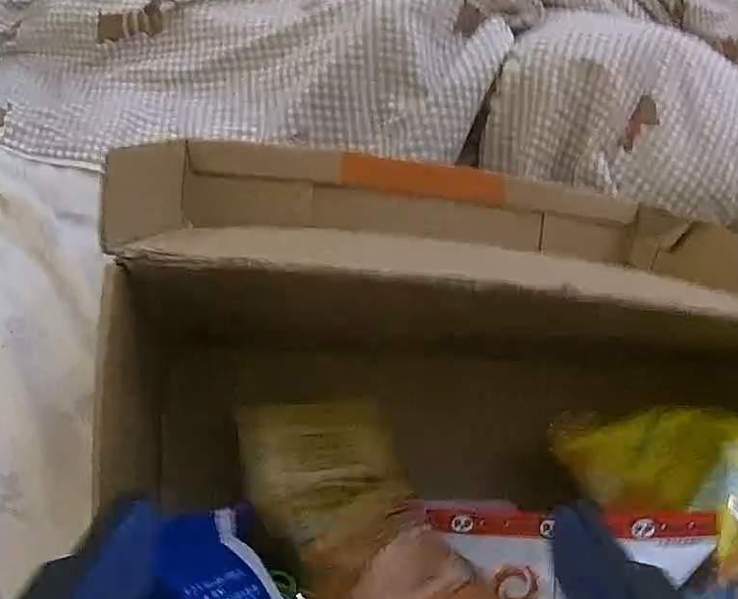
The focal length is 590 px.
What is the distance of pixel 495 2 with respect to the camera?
1.430 feet

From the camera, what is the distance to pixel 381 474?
206mm

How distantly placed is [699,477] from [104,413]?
21.0cm

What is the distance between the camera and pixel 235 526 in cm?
16.4

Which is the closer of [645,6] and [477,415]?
[477,415]

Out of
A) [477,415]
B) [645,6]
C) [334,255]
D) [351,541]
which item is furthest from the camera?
[645,6]

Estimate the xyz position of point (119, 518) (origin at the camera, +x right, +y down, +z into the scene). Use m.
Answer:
(-0.045, 0.039, 0.095)

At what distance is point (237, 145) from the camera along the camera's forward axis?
0.307 metres

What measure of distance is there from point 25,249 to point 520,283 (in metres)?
0.311

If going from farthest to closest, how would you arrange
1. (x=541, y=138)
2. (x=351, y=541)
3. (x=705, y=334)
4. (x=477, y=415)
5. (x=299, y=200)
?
(x=541, y=138) → (x=299, y=200) → (x=477, y=415) → (x=705, y=334) → (x=351, y=541)

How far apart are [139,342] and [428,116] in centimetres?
29.3

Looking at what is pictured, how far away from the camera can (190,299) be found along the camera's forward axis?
0.554ft

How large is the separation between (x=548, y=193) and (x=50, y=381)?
305 mm

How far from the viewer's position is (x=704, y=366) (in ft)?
0.900

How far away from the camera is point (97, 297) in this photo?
0.318m

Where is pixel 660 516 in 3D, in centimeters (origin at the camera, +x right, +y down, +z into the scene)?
(9.8, 7.0, 17.0)

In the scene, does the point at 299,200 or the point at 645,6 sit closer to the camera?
the point at 299,200

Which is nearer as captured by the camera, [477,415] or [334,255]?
[334,255]

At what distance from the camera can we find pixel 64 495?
24.1 cm

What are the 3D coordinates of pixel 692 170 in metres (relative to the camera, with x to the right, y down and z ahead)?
(0.226, -0.094, 0.365)

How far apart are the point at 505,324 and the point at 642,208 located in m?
0.216

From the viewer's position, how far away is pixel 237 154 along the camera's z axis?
12.11 inches

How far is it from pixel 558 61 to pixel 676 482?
305mm
